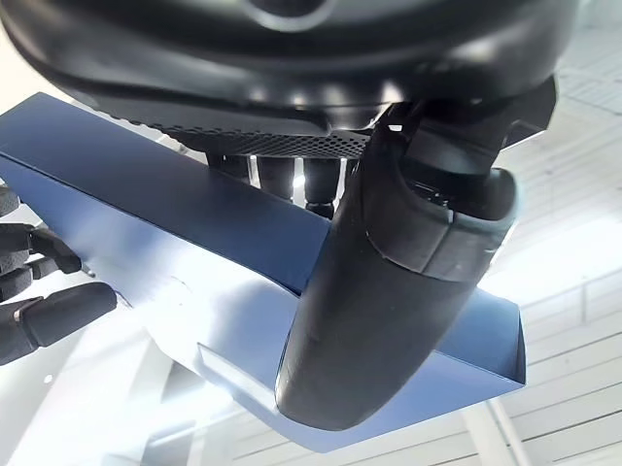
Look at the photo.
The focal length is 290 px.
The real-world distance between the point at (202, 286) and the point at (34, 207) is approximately 0.076 meters.
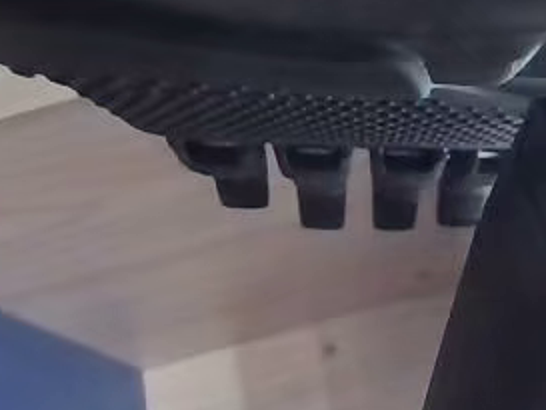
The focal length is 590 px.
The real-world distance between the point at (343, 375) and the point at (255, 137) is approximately 0.533 meters.
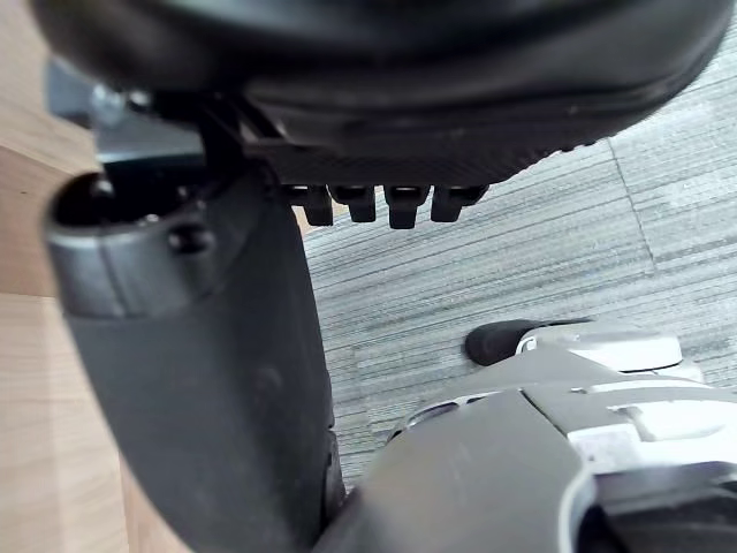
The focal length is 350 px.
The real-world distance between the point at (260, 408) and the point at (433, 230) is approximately 0.582 meters.
